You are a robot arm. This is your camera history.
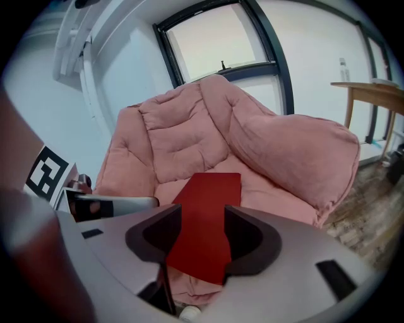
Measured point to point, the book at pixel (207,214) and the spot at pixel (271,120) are 24.9 cm apart.
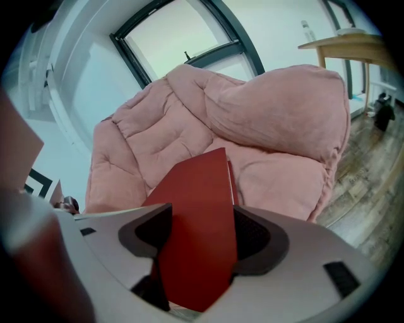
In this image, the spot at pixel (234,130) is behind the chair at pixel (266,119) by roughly 8.9 cm.
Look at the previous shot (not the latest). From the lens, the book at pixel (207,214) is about 14.6 cm away.
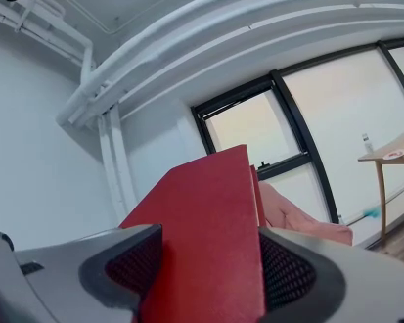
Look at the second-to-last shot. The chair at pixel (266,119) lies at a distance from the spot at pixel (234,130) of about 9.4 cm.
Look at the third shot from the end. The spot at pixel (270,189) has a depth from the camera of 18.8 cm.
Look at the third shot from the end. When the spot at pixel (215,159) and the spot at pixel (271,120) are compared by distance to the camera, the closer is the spot at pixel (271,120).
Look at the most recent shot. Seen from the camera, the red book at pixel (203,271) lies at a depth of 7.2 cm.
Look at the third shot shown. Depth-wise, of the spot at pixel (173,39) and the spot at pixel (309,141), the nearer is the spot at pixel (173,39).
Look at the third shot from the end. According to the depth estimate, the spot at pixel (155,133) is 43.7 cm from the camera.
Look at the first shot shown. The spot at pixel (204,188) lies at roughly 20.5 cm from the camera.
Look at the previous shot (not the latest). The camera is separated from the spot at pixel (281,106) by 10.8 cm.
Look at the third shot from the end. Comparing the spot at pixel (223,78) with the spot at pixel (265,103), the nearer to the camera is the spot at pixel (223,78).
